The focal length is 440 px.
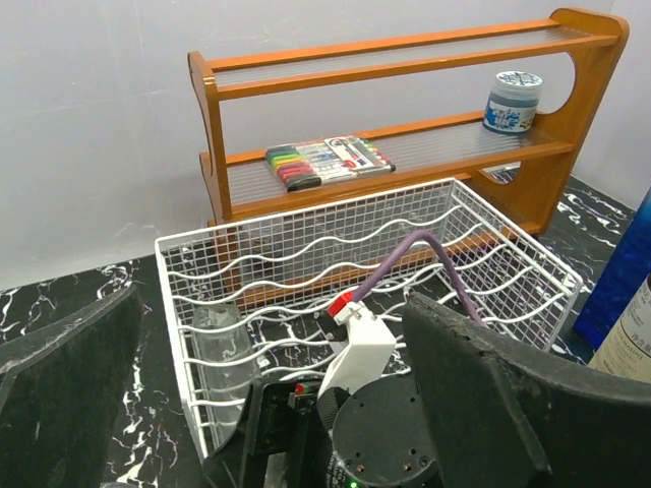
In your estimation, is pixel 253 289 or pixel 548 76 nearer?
pixel 253 289

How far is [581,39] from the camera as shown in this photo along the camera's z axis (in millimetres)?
535

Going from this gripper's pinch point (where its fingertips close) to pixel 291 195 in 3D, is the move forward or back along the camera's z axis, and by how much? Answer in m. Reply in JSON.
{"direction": "forward", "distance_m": 0.357}

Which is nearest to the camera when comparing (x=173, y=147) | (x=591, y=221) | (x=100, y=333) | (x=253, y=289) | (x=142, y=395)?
(x=100, y=333)

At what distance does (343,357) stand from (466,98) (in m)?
0.634

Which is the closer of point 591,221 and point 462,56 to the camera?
point 462,56

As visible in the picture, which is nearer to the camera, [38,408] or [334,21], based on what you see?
[38,408]

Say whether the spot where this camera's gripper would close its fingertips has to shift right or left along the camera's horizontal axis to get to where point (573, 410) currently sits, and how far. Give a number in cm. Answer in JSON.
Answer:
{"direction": "right", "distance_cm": 5.5}

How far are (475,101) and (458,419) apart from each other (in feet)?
2.586

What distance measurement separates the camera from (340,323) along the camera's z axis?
31.3 cm

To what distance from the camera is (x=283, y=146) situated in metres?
0.583

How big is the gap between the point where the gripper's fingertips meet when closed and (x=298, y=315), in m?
0.429

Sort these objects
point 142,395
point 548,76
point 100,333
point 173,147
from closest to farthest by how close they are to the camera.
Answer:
point 100,333, point 142,395, point 173,147, point 548,76

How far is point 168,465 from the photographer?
40.9 cm

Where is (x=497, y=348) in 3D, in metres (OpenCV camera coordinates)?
(0.036, 0.022, 0.098)

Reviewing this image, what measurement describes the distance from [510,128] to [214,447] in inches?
22.22

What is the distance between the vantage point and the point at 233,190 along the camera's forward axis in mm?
522

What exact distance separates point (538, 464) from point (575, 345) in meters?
0.552

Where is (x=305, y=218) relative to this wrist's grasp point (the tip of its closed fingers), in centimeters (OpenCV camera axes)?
(-0.4, -4.8, 35.1)

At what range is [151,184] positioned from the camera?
626mm

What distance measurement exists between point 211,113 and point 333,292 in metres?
0.295

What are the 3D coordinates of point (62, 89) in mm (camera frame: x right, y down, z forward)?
(-328, -193, 514)

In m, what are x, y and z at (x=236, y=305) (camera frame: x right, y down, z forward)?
(-0.114, 0.079, 0.553)

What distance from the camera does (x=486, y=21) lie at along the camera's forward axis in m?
0.729

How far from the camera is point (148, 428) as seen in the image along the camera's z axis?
0.436m

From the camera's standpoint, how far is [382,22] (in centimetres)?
65.4

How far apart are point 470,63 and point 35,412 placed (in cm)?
49.9
